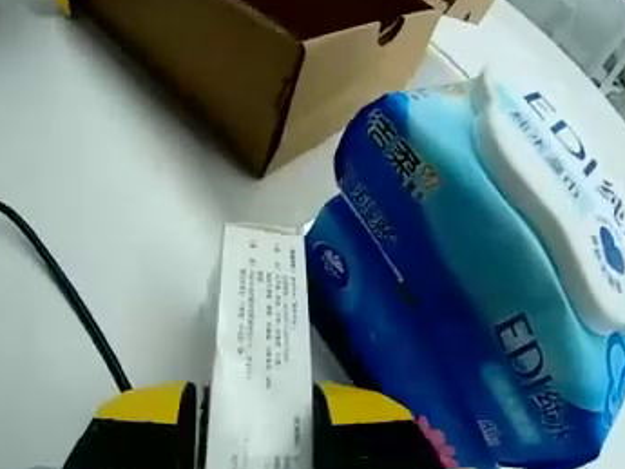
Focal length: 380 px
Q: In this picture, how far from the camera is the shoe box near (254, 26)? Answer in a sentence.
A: I'd estimate 0.153 metres.
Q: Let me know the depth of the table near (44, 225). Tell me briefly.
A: About 0.159 metres from the camera.
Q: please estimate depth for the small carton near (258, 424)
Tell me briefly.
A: Somewhere near 0.086 metres.
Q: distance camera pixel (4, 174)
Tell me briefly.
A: 0.162 metres.
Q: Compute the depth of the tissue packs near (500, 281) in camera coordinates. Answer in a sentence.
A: It's 0.099 metres away.
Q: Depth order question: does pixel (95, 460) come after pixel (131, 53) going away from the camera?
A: No.
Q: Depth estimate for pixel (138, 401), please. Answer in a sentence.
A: Pixel (138, 401) sits about 0.085 metres away.
